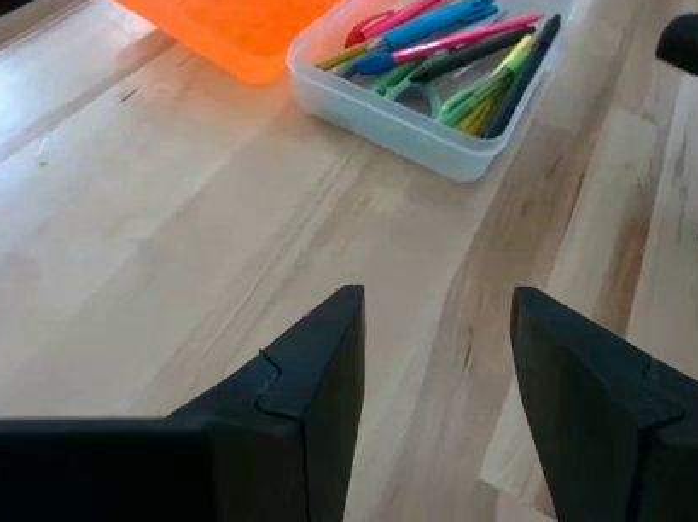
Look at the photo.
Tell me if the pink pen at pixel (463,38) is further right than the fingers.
Yes

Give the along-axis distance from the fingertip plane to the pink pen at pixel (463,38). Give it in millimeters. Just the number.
299

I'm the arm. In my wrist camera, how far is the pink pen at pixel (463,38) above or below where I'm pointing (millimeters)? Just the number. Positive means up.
43

